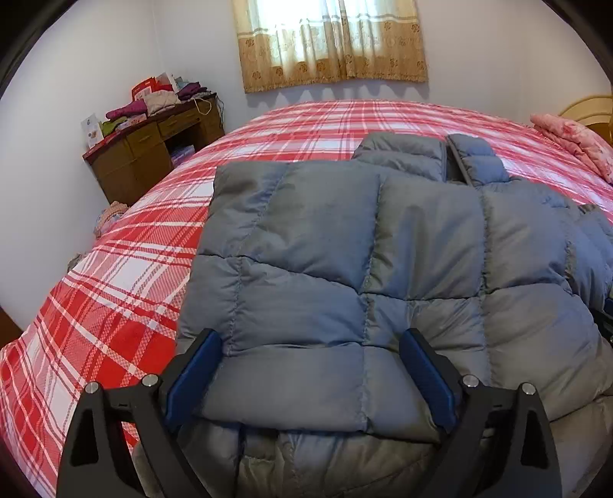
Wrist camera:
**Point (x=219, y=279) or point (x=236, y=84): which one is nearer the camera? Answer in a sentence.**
Point (x=219, y=279) is closer to the camera.

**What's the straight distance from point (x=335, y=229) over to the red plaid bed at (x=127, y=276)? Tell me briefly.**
Close to 218 millimetres.

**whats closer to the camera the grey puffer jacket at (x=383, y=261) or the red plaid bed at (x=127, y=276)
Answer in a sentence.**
Pretty sure it's the grey puffer jacket.

